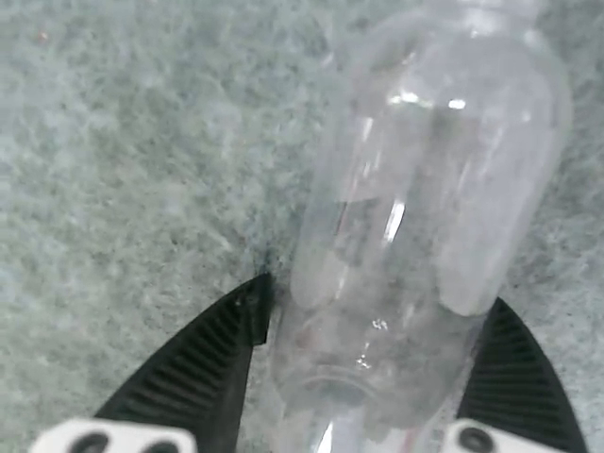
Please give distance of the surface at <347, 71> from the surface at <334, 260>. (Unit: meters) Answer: 0.046 meters
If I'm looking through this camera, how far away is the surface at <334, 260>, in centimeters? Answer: 11.0 centimeters
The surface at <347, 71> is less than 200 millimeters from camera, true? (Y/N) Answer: Y
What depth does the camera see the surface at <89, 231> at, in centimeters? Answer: 11.1 centimeters
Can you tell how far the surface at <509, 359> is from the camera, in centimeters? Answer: 9.6 centimeters
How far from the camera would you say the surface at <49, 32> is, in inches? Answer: 3.7 inches
